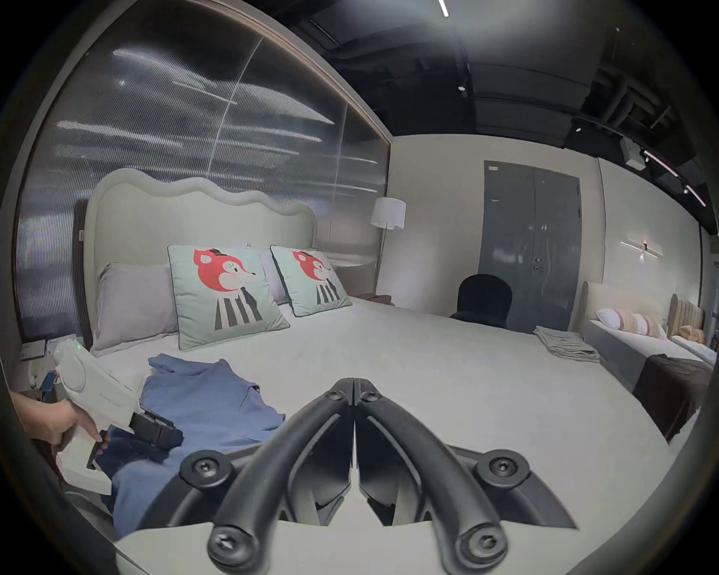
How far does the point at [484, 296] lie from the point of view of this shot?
1.62 meters
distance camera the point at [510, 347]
0.75 meters
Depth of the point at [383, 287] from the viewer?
2.95 meters
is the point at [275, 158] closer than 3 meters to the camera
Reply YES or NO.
YES
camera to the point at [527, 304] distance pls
2.14 meters
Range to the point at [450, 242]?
2.53 meters
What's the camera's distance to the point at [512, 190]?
2.07 meters
